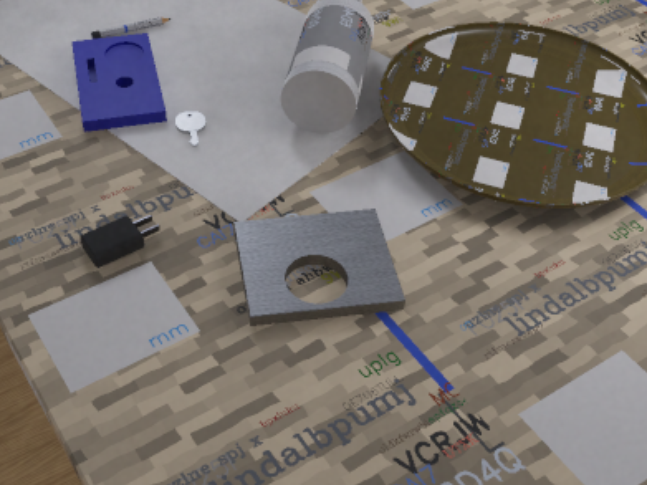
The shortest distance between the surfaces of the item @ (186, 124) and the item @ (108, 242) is 3.9 inches.
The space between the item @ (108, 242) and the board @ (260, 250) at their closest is 2.4 inches.
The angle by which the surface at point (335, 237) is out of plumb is 90 deg.
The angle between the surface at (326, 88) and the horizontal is 90 deg.
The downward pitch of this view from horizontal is 47 deg.
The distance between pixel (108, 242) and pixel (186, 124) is 6.5 inches.
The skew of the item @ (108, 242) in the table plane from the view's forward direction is 49 deg.
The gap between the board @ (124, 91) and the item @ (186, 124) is 0.3 inches.
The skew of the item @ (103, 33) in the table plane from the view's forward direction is 60 deg.
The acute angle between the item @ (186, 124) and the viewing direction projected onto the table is 17 deg.
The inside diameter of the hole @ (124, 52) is 1.5 inches.
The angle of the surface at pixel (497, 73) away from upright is 90 deg.
